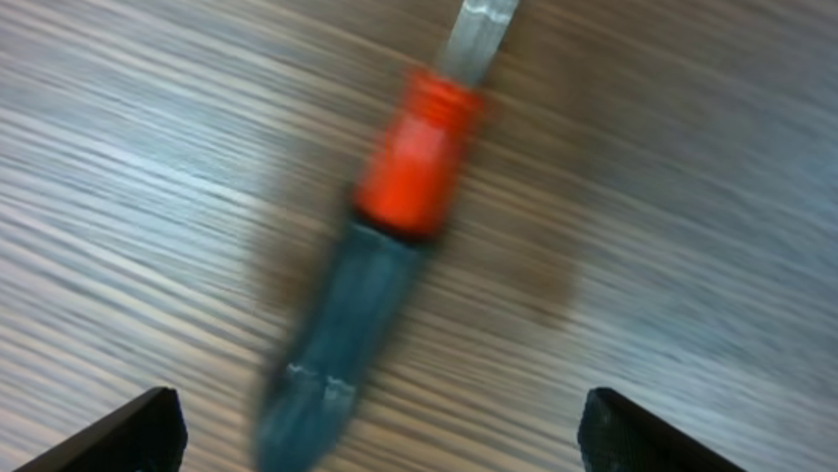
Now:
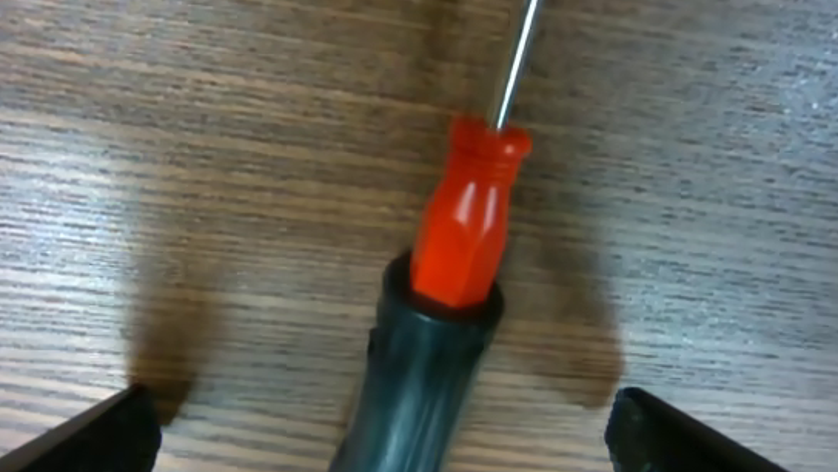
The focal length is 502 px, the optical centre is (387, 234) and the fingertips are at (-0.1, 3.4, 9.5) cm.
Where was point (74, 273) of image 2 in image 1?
[91, 137]
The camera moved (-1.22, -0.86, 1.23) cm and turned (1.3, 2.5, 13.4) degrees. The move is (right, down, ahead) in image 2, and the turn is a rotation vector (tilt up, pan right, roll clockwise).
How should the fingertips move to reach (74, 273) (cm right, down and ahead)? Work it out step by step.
In image 1: (91, 137)
Lens distortion: small
With the camera's turn undone = (91, 137) rotated by (-1.3, -2.5, -13.4) degrees = (48, 222)
Parallax in y = 222 - 273 = -51 px
Pixels from centre = 222 - 234 = -12 px
Depth = (focal length * move down - pixels from centre * move ahead) / parallax = (502 * (-0.86) - (-12) * 1.23) / (-51) = (-431.72 - (-14.76)) / (-51) = -416.96 / (-51) = 8.2 cm
Right of the camera = (x - centre x) * depth / focal length = (74 - 387) * 8.2 / 502 = -5.1 cm
Down from the camera = (y - centre y) * depth / focal length = (273 - 234) * 8.2 / 502 = 0.6 cm
From the fingertips = (right, down, depth) - fingertips = (-5.1, 0.6, 8.2) - (-0.1, 3.4, 9.5) = (-5.0, -2.8, -1.3) cm
Would closing now pinch that exact spot? no
